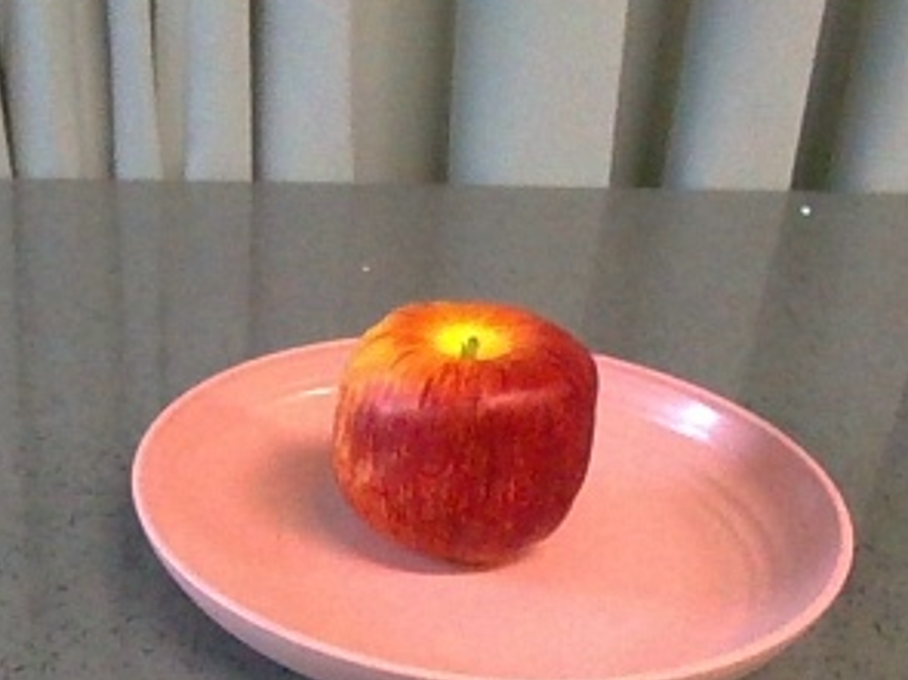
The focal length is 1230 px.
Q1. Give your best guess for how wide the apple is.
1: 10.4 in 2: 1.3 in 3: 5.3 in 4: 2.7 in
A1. 4: 2.7 in

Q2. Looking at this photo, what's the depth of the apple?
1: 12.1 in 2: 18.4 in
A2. 1: 12.1 in

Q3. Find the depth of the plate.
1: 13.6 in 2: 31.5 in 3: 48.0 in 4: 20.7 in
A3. 1: 13.6 in

